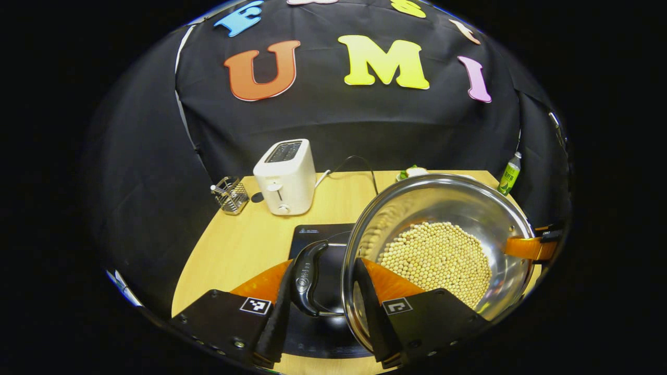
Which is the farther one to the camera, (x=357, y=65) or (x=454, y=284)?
(x=357, y=65)

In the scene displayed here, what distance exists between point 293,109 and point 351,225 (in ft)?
1.588

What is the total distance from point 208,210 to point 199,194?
102 mm

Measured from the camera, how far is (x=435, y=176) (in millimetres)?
188

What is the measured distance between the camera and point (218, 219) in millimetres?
425

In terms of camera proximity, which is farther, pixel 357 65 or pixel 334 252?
pixel 357 65

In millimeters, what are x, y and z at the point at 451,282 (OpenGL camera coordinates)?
(148, -131, -137)

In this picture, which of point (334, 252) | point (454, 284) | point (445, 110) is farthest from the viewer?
point (445, 110)

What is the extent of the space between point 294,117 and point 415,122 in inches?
18.10

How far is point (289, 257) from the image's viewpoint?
0.286 m

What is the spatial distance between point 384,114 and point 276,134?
0.413 meters

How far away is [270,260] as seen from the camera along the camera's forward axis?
318 mm

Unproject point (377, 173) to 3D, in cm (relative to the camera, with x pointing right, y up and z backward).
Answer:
(16.2, 7.3, -59.2)

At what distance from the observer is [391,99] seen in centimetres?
49.2

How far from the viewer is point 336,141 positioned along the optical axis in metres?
0.602

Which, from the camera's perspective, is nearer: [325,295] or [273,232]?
[325,295]

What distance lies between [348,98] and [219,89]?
0.508 m

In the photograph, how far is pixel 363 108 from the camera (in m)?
0.521

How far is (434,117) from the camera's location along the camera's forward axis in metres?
0.518

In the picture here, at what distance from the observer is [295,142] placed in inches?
18.97

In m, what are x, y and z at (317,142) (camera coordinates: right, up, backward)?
(-0.060, 0.205, -0.605)

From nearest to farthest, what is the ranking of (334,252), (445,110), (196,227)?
1. (334,252)
2. (445,110)
3. (196,227)

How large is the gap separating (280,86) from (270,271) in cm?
61.5
